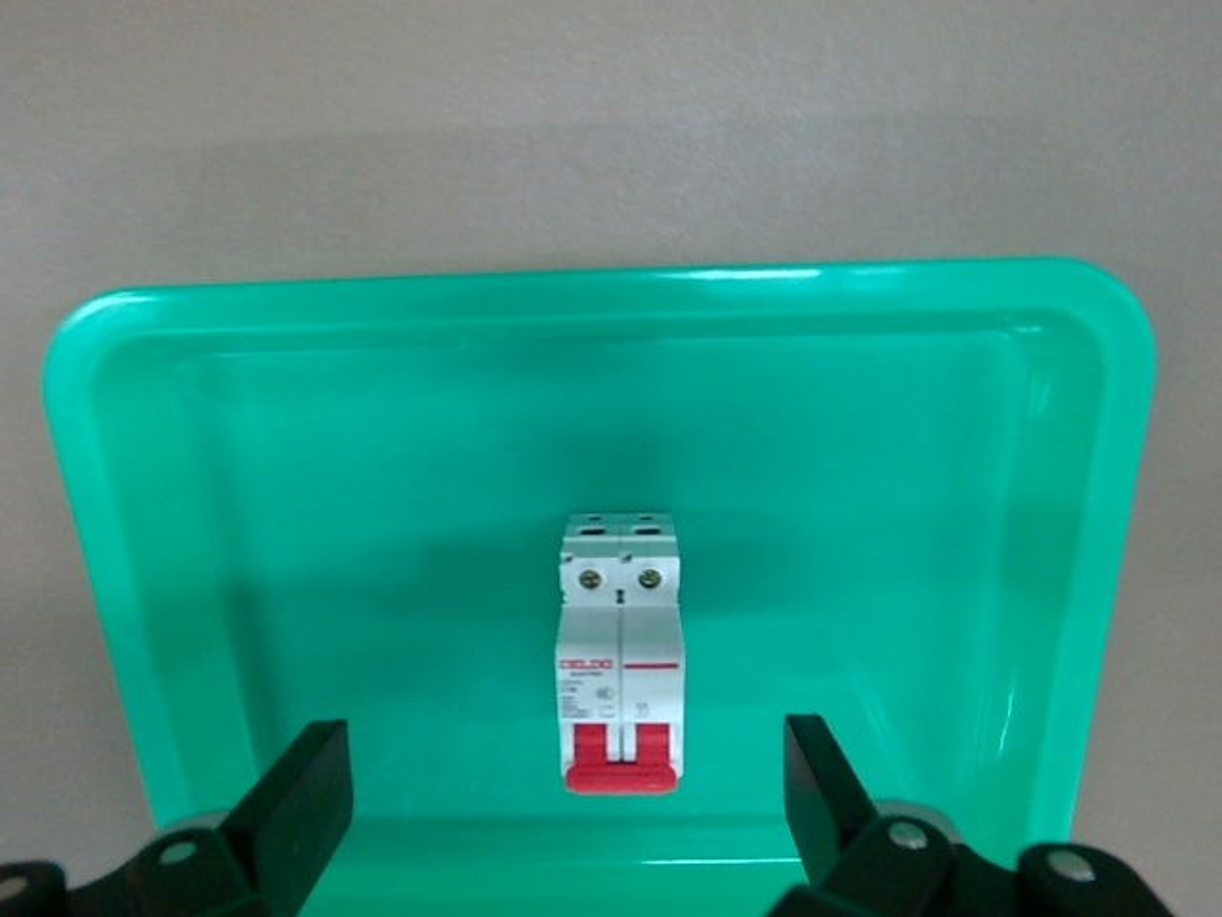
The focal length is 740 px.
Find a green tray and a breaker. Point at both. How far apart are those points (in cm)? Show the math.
Green tray: pixel (329, 476), depth ≈ 25.6 cm
Breaker: pixel (621, 635), depth ≈ 20.8 cm
Gap in the image plane ≈ 11.0 cm
Depth gap = 25.6 − 20.8 = 4.8 cm
Straight-line distance = √(gap in the image plane² + depth gap²) = √(11.0² + 4.8²) = 12.0 cm
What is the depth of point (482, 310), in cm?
20.9
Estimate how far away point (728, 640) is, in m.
0.272
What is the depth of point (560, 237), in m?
0.232
